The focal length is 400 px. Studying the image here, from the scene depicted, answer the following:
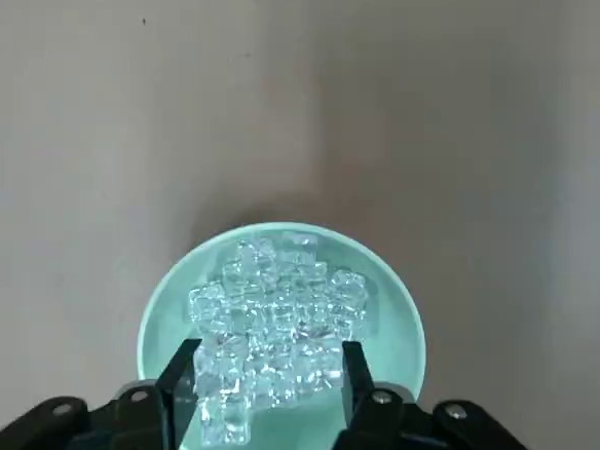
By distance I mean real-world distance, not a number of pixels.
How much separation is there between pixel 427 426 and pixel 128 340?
0.638 ft

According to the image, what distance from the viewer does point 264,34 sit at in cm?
21.3

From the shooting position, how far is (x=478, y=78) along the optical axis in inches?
8.68

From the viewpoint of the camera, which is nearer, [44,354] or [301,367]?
[301,367]

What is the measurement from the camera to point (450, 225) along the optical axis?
0.234 metres

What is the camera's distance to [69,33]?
0.687ft

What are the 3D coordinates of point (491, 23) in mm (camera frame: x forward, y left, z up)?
(216, -104, 109)

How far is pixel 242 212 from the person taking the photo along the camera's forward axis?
0.228 metres

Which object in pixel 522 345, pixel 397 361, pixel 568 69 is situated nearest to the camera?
pixel 397 361

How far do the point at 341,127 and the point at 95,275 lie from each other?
16.6cm

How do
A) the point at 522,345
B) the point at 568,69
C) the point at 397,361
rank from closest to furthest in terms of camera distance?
the point at 397,361
the point at 568,69
the point at 522,345

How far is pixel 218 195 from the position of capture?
226 mm

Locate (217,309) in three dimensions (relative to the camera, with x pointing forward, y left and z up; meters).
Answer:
(0.203, 0.042, -0.043)

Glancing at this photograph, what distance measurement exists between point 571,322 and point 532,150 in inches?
4.33

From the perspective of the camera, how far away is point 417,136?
0.736ft

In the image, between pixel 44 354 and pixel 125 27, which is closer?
pixel 125 27

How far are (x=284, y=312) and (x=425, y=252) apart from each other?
92mm

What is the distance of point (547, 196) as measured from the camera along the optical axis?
233 millimetres

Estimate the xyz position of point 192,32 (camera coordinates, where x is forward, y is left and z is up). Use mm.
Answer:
(211, 57, 103)

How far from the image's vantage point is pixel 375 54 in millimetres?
217

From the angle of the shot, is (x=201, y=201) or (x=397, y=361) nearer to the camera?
(x=397, y=361)

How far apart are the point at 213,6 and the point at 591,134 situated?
0.222m

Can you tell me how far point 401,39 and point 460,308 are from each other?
0.159 meters
